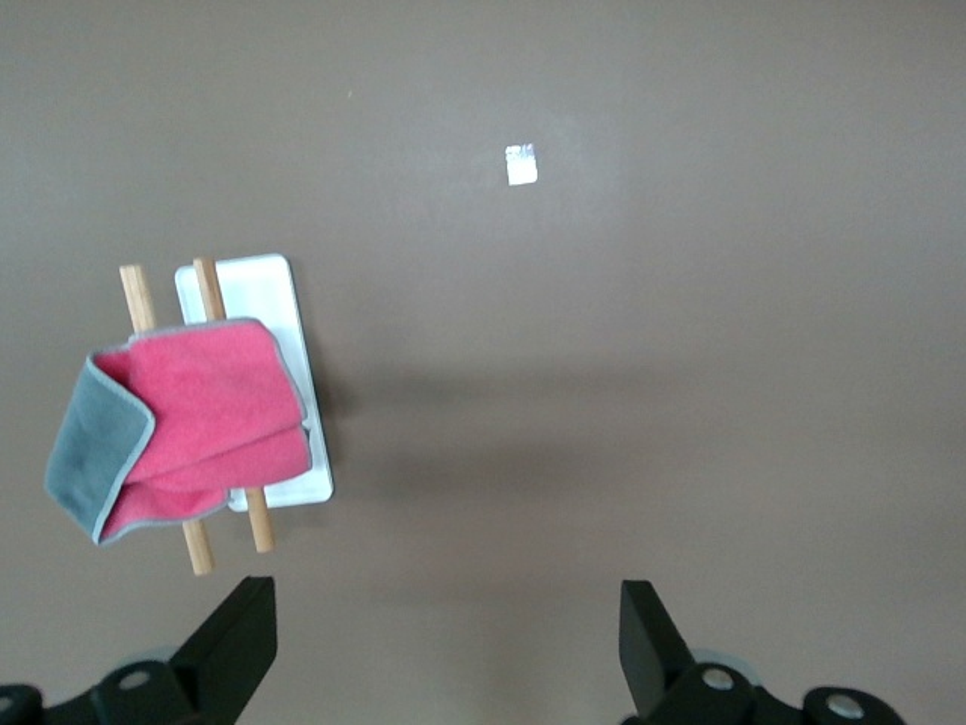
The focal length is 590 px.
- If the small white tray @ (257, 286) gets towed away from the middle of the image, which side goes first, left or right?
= left
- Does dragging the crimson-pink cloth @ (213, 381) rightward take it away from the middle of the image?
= no
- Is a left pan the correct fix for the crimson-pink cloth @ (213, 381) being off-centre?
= yes
